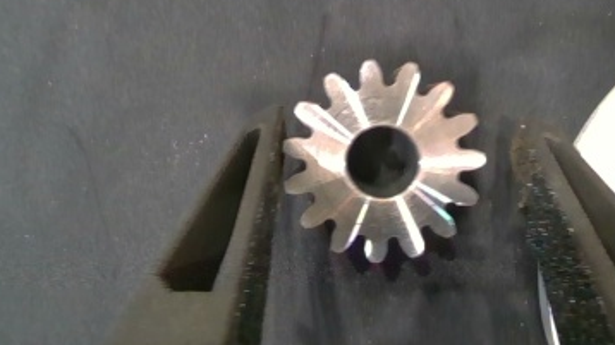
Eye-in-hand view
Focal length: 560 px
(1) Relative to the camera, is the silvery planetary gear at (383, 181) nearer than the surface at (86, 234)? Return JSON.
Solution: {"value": true}
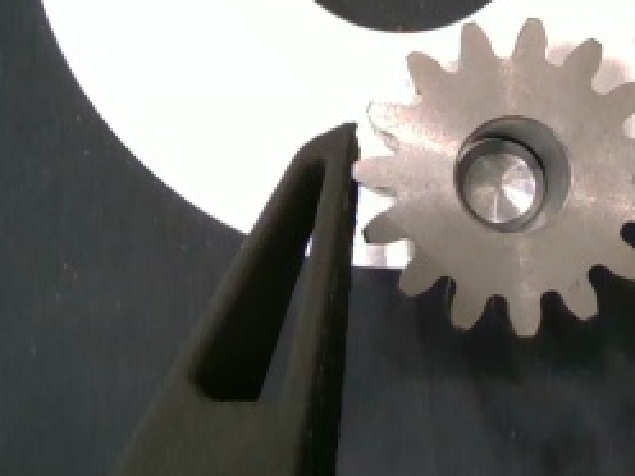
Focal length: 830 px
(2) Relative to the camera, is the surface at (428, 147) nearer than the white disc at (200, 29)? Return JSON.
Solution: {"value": true}
